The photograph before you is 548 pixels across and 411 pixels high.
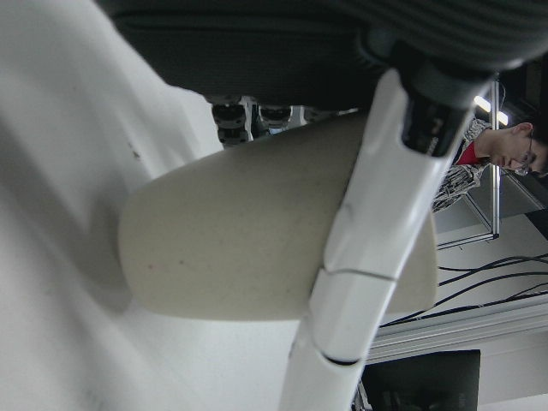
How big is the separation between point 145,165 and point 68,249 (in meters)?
0.081

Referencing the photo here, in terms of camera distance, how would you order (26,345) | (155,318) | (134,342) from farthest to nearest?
1. (155,318)
2. (134,342)
3. (26,345)

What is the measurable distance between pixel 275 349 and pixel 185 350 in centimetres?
18.5

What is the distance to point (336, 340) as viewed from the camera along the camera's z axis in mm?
98

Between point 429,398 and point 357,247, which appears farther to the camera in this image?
point 429,398

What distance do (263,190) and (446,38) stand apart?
0.200 ft

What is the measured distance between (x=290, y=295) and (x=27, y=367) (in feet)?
0.251

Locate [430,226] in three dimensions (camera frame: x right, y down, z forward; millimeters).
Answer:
(45, 7, 115)

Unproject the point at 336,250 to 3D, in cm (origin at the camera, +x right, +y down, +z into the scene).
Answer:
(1.4, 1.1, 9.4)

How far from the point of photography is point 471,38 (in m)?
0.070

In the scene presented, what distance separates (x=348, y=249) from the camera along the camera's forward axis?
0.091 metres

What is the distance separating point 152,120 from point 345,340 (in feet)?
0.601

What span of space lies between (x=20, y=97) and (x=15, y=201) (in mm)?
38

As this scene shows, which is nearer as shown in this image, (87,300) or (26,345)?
(26,345)

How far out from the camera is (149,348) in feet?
0.561

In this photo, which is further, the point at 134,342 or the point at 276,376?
the point at 276,376

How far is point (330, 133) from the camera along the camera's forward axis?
0.378ft

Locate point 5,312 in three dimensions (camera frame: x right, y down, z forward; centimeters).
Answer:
(-7.4, 3.0, 10.8)

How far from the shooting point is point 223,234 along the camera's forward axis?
11.6 cm

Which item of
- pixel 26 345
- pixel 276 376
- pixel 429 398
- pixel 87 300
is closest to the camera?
pixel 26 345

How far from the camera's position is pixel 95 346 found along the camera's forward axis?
0.456ft

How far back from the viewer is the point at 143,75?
238mm

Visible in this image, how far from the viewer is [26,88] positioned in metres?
0.138
